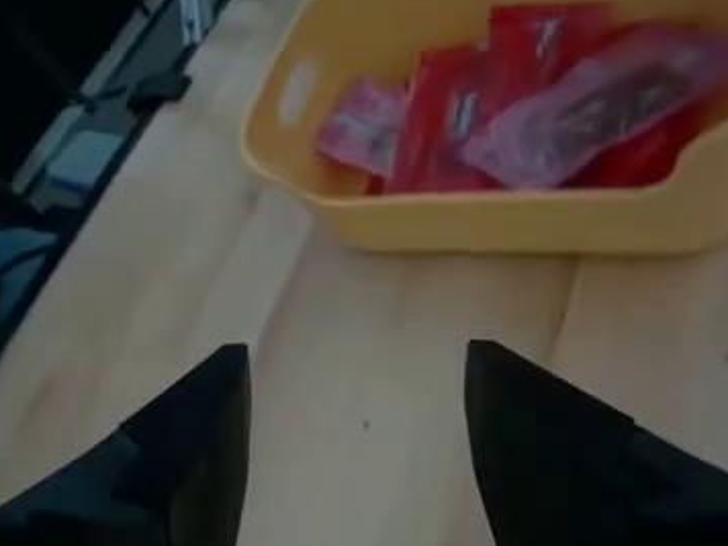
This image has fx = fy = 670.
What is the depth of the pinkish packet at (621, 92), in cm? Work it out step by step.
True span ≈ 11.4 cm
Edge pixels: (485, 171), (723, 35)
Span in pixels = √((723 - 485)² + (171 - 35)²) = 274 px
Depth = focal length · true span / span in pixels = 670 · 11.4 / 274 = 27.9 cm
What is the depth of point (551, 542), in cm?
7.5
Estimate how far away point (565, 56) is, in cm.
29.7
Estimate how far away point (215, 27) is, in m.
0.557
